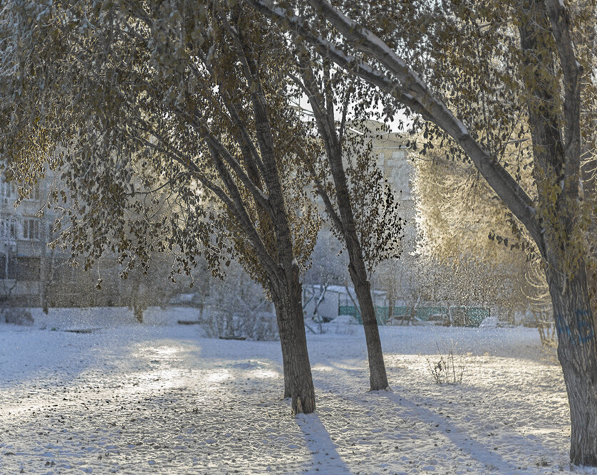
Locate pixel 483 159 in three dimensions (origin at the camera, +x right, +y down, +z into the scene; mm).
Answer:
(1424, -597, 4794)

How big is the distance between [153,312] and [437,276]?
9.71 meters

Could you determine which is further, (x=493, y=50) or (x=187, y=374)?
(x=187, y=374)

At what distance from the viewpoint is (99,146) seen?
5.67m

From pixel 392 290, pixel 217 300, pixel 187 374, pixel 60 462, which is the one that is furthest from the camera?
pixel 392 290

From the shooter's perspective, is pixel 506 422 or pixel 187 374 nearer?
pixel 506 422

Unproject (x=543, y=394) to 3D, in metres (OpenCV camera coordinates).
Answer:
(3.39, 2.16, 8.50)

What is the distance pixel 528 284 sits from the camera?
13.5 meters

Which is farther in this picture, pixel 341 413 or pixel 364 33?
pixel 341 413

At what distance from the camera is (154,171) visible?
807cm

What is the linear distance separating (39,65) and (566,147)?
4359 millimetres

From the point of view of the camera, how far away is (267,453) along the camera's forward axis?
18.0 ft

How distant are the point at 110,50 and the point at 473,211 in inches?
345

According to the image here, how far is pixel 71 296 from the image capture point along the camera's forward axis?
19408mm

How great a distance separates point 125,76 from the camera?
18.0ft

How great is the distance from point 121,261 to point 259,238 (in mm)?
1535

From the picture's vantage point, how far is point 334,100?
340 inches

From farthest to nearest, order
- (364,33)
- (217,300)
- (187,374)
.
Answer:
(217,300)
(187,374)
(364,33)

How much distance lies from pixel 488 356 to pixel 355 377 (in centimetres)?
449

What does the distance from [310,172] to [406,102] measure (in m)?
4.02

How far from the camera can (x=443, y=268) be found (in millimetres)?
19037

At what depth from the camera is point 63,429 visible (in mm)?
6613

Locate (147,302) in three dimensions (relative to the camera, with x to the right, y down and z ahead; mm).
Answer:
(-5164, 2213, 20924)
